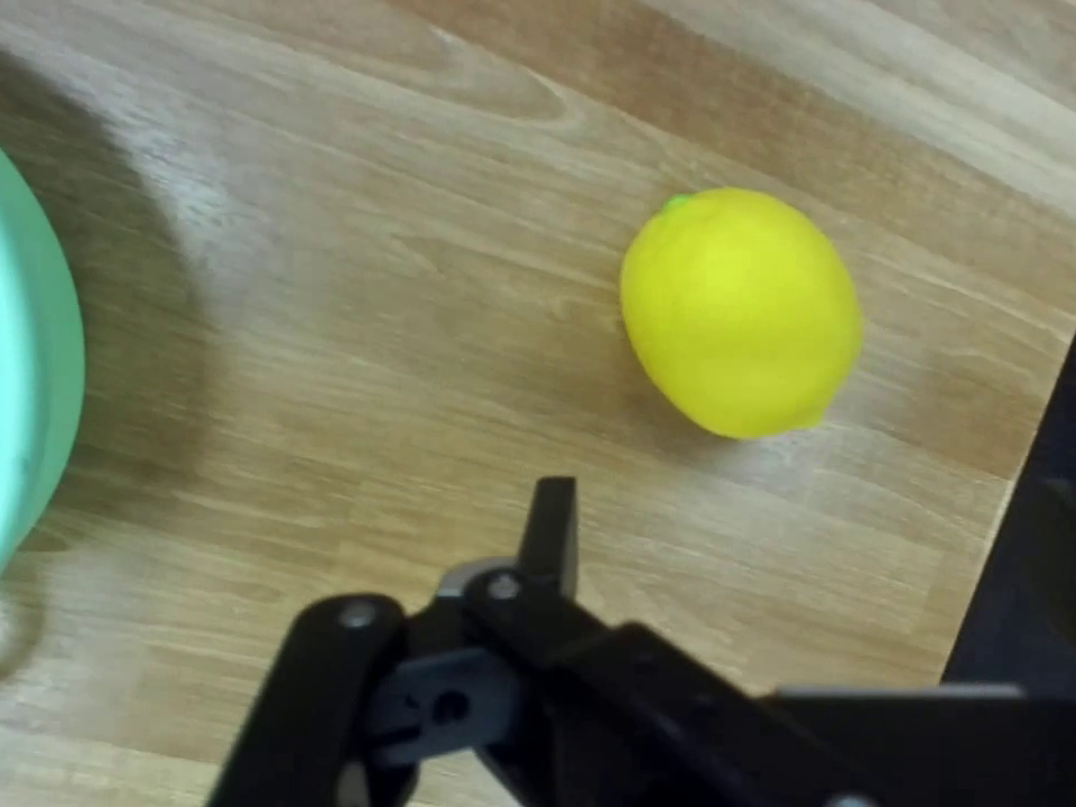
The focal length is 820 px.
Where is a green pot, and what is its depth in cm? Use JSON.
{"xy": [53, 336], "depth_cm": 15.0}
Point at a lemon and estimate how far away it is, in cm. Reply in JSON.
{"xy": [741, 314], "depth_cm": 16.9}
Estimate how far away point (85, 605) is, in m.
0.193
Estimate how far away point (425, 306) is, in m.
0.202
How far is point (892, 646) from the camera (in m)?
0.248
